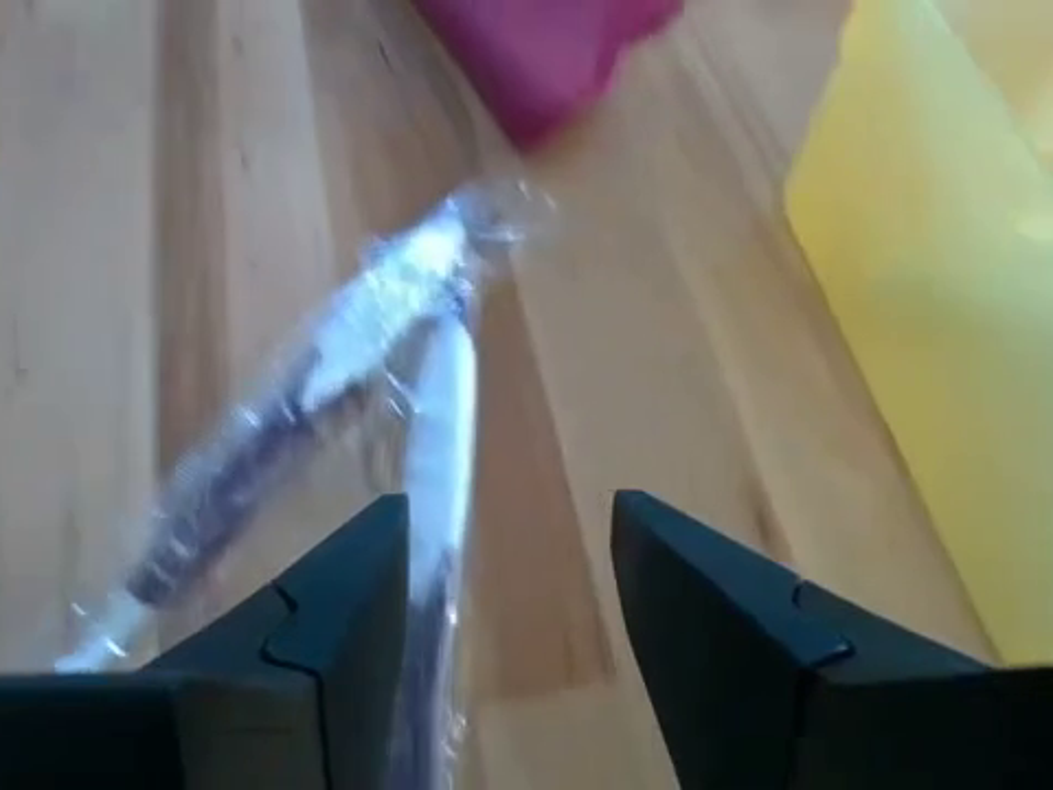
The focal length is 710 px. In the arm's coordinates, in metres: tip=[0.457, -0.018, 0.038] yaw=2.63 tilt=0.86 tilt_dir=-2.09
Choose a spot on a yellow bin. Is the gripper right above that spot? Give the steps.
Yellow bin: at (979, 119)
Spot straight below the gripper: (504, 581)
Offset right in the image ≈ 0.080 m
Offset up in the image ≈ 0.066 m
Image right, in the arm's axes = (cos(yaw), sin(yaw)) = (cos(2.63), sin(2.63)) = (-0.872, 0.490)
Image up, in the arm's axes = (-sin(yaw), cos(yaw)) = (-0.490, -0.872)
Move = offset right × image right + offset up × image up = 0.080 × (-0.872, 0.490) + 0.066 × (-0.490, -0.872) = (-0.102, -0.018) m
New position = tip + move = (0.457, -0.018) + (-0.102, -0.018) = (0.355, -0.036) m
Distance to move = √((-0.102)² + (-0.018)²) = 0.104 m
Lined up (within 0.02 m)? 0.104 ≥ 0.02, so no
